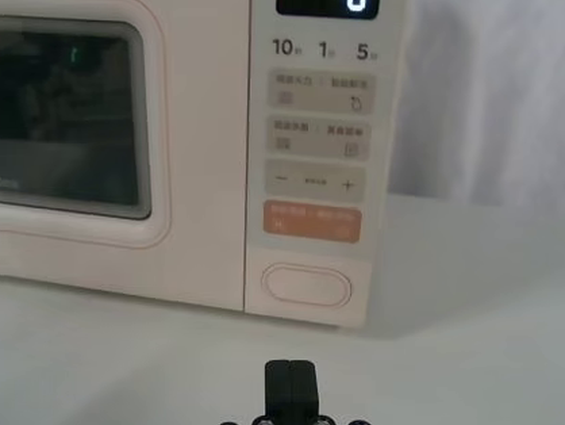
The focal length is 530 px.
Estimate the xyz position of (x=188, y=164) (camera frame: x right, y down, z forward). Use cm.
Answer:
(-5.7, -2.9, 32.3)

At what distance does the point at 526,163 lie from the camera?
63.6 cm

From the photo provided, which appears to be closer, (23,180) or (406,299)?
(23,180)

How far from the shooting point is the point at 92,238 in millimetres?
357

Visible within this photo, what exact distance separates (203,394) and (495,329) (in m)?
0.212

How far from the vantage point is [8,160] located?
34.7cm

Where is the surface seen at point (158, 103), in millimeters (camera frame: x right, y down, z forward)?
(-73, -64, 310)

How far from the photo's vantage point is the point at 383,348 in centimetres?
36.1

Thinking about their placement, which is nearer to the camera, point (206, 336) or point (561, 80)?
point (206, 336)

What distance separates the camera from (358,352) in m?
0.356

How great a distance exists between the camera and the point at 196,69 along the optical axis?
29.6 cm

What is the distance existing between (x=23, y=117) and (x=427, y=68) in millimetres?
447

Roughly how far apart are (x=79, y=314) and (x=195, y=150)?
0.151 metres

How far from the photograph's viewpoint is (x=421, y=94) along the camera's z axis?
0.624 meters

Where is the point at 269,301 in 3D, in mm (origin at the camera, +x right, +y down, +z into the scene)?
(-9, 58, 356)

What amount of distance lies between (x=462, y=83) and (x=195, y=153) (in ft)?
1.331

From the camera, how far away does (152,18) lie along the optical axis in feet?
0.940

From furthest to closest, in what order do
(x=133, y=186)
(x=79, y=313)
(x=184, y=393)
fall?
(x=79, y=313) → (x=133, y=186) → (x=184, y=393)

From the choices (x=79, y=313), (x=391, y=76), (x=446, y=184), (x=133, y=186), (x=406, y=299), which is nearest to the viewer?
(x=391, y=76)

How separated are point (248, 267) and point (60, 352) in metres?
0.131

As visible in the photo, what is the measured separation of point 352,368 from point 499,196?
40.3 cm

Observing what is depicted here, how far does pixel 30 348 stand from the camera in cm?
33.9
